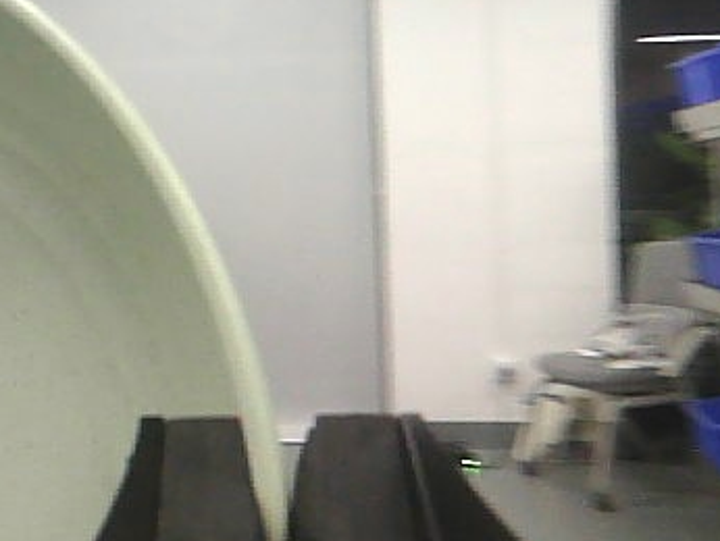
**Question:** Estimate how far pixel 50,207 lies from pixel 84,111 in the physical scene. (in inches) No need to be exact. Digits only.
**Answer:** 1

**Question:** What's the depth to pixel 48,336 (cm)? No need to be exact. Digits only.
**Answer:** 16

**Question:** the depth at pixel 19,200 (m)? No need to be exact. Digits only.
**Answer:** 0.16

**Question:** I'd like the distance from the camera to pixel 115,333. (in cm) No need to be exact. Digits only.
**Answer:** 16

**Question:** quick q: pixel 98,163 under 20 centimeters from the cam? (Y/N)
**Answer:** Y

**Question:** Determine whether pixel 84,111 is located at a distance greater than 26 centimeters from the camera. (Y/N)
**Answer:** N

